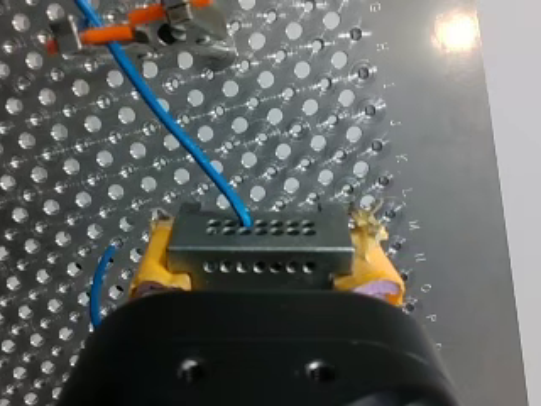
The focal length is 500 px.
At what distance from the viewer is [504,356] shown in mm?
314

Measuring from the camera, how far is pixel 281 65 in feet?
0.891

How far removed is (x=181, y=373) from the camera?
0.075 meters

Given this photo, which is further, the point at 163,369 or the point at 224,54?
the point at 224,54

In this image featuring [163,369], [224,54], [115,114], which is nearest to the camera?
[163,369]

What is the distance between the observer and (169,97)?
278 millimetres

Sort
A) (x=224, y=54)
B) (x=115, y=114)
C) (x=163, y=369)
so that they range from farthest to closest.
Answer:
1. (x=115, y=114)
2. (x=224, y=54)
3. (x=163, y=369)

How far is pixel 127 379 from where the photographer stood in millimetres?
74

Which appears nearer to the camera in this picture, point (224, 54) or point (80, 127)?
point (224, 54)

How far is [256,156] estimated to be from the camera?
0.936ft

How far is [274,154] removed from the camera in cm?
28.5

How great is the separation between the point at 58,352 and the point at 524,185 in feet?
0.995

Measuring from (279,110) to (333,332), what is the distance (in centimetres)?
20.9

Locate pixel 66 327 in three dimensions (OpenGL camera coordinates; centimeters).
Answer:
(-12.9, -7.9, -31.8)

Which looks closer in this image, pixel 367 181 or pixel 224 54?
pixel 224 54

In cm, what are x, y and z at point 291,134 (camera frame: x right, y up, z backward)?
(1.2, 3.8, -28.1)

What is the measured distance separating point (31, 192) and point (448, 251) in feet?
0.809

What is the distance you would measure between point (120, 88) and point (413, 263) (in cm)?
19.4

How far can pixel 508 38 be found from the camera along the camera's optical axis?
0.273 m

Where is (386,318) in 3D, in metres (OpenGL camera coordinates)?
(0.019, -0.019, -0.085)

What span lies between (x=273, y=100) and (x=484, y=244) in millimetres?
147

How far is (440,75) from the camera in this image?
0.888 feet

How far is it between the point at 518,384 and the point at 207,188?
8.97 inches
